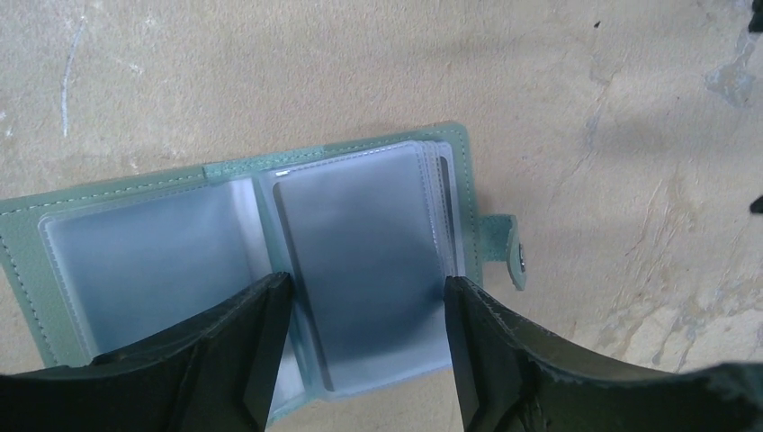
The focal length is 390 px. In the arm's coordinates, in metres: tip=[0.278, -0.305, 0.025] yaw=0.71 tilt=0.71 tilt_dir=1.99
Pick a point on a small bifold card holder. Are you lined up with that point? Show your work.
Small bifold card holder: at (133, 249)
Where the gripper would land if lowered vertically: (367, 281)
Offset right in the image ≈ -0.082 m
Offset up in the image ≈ 0.015 m
Image right, in the arm's axes = (cos(yaw), sin(yaw)) = (cos(0.71), sin(0.71)) = (0.758, 0.652)
Image up, in the arm's axes = (-sin(yaw), cos(yaw)) = (-0.652, 0.758)
Move = offset right · image right + offset up · image up = -0.082 · (0.758, 0.652) + 0.015 · (-0.652, 0.758) = (-0.072, -0.042) m
Target = tip + move = (0.278, -0.305) + (-0.072, -0.042) = (0.206, -0.347) m
Length of the move = √((-0.072)² + (-0.042)²) = 0.083 m
Lined up (within 0.02 m)? 0.083 ≥ 0.02, so no
